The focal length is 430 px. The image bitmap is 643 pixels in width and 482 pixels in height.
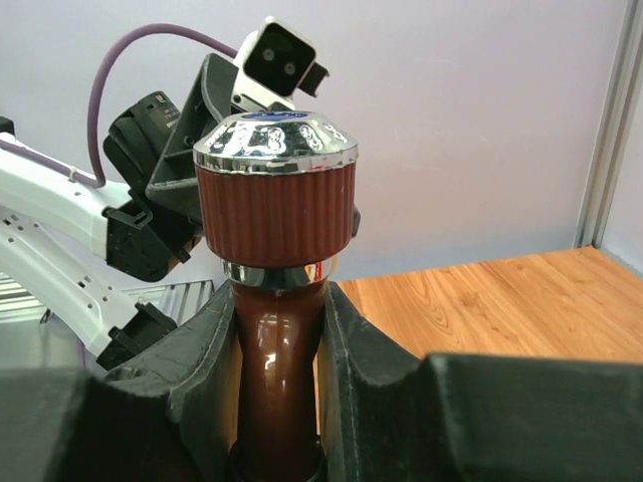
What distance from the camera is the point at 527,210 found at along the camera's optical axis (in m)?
0.831

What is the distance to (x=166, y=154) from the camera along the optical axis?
0.786 ft

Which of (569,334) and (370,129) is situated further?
(370,129)

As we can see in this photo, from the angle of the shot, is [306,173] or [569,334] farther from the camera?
[569,334]

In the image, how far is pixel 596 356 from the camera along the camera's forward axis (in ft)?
1.936

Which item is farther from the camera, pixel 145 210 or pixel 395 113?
pixel 395 113

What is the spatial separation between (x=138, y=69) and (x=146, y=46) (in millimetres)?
36

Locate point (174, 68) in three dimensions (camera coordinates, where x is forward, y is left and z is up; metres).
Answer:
(0.635, 0.225, 0.263)

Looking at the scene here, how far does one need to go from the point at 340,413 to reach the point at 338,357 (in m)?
0.011

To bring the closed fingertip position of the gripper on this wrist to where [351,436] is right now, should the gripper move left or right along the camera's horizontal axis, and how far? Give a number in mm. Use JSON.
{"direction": "right", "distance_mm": 25}

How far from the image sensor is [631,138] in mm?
753

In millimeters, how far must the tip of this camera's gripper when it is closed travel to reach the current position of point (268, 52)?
212

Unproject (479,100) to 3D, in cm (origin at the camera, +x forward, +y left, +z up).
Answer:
(72.6, -25.6, 22.9)

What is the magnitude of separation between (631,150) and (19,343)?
3.527 feet

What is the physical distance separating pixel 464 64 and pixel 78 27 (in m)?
0.587

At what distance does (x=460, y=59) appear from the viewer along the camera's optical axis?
692 millimetres

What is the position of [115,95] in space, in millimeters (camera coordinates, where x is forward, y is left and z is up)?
(638, 321, 226)

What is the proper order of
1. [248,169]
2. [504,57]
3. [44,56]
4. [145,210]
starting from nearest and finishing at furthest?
1. [248,169]
2. [145,210]
3. [44,56]
4. [504,57]

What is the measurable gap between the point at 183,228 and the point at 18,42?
48.5 centimetres

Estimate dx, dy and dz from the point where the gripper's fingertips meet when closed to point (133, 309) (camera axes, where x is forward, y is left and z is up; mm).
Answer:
(328, 196, -62)

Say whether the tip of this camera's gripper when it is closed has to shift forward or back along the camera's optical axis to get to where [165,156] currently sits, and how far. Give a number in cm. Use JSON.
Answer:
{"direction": "forward", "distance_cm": 9.1}

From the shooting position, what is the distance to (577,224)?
859mm

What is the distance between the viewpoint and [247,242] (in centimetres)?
9.3

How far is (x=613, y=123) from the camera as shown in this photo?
2.489 ft

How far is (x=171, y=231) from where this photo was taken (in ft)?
1.166

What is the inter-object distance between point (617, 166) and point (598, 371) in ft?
2.960

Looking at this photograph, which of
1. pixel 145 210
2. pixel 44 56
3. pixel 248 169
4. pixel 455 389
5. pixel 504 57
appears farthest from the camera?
pixel 504 57
